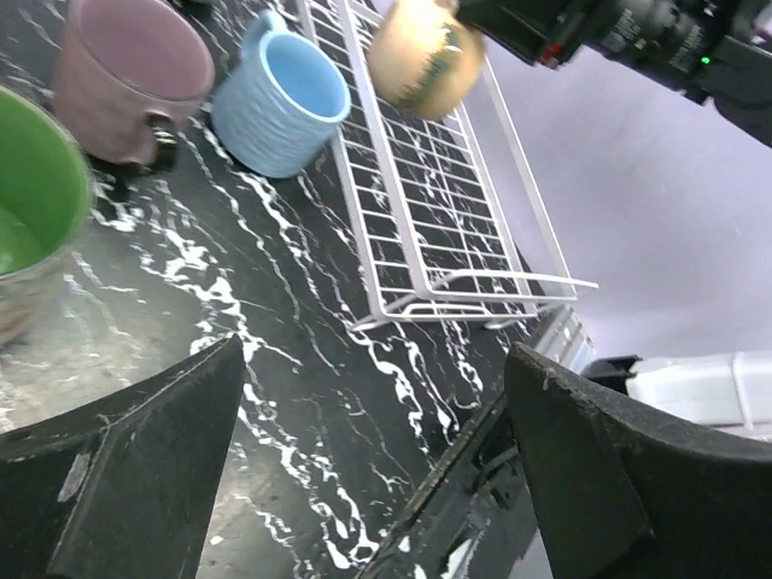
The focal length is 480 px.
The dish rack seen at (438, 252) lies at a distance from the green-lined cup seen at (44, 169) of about 16.8 inches.
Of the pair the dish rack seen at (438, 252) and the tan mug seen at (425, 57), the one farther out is the dish rack.
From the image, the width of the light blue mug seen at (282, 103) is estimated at 3.7 inches.
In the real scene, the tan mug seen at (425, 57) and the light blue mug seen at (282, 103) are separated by 5.0 inches, point to point.
